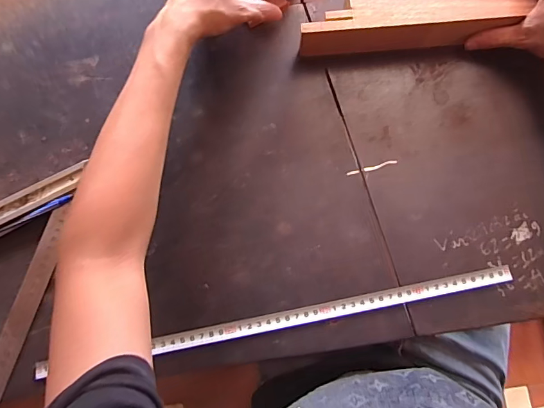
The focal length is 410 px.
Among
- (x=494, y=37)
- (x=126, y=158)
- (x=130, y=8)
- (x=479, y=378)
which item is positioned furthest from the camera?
(x=479, y=378)

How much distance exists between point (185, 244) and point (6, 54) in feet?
1.054

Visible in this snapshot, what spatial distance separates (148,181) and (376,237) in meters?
0.242

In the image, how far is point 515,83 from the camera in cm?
45.8

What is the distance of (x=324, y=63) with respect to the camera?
0.467m

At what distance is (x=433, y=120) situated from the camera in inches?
17.87

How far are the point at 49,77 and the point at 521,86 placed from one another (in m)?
0.562

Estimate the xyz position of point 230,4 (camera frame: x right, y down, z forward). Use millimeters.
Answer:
(-44, -210, 408)

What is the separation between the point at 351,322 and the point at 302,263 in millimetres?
78

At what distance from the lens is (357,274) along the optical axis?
1.442ft

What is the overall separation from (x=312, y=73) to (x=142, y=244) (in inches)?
10.54

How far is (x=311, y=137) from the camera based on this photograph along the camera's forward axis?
1.504 feet

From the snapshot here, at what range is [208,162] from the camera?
45.7 centimetres

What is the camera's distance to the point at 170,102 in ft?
1.278

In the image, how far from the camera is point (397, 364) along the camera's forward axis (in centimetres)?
55.2

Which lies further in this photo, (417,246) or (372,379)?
(417,246)

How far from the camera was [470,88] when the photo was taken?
460 mm

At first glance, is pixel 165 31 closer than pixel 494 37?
Yes

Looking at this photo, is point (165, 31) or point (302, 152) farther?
point (302, 152)

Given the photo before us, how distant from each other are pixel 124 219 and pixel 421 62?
371 millimetres

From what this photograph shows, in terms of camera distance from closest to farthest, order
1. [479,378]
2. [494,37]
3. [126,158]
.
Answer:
[126,158], [494,37], [479,378]

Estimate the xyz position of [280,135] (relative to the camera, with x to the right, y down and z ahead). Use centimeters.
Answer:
(1.0, -8.0, 45.9)

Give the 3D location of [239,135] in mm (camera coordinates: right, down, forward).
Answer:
(-37, -80, 461)
